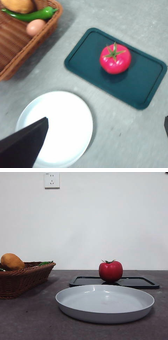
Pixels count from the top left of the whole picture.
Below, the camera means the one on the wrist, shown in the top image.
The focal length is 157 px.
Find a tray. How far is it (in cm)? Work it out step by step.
Position in the image: (145, 88)
Endpoints: (75, 45), (157, 89)
Span in the image = sqrt((157 - 75)^2 + (89 - 45)^2) = 93 px
True span: about 26.5 cm
Distance = focal length * true span / span in the image = 157 * 26.5 / 93 = 44.7 cm
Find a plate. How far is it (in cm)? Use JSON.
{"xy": [58, 130], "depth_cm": 39.7}
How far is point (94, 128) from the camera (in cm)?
40.1
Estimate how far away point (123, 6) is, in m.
0.522
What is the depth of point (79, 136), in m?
0.391
